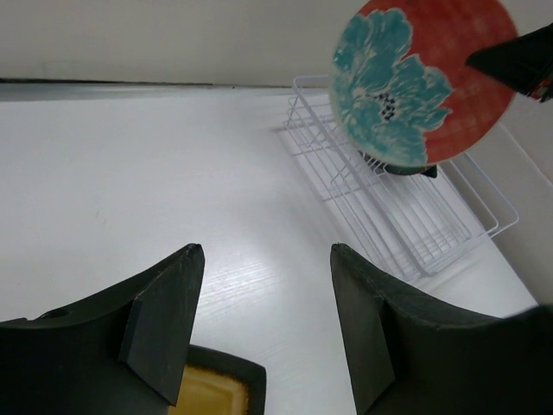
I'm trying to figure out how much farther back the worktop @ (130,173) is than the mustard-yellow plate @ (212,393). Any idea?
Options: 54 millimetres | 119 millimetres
119 millimetres
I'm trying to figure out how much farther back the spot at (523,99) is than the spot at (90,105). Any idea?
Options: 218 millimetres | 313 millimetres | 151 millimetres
151 millimetres
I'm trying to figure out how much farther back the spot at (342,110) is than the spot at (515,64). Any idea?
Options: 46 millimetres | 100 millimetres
100 millimetres
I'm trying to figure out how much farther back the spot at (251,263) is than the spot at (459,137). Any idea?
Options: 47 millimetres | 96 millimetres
96 millimetres
